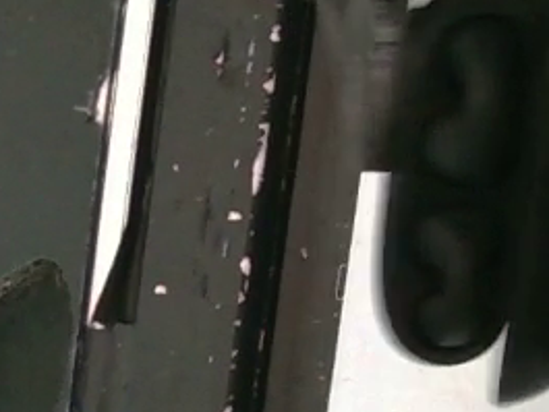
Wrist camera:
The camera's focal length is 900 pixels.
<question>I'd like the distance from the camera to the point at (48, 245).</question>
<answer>34 centimetres</answer>
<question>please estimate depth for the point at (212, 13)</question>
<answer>31 centimetres</answer>
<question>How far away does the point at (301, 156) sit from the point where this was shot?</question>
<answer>31 centimetres</answer>
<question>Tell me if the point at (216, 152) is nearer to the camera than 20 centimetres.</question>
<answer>no</answer>
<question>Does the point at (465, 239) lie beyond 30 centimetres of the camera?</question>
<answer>no</answer>
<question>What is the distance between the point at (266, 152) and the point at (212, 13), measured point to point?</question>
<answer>5 centimetres</answer>
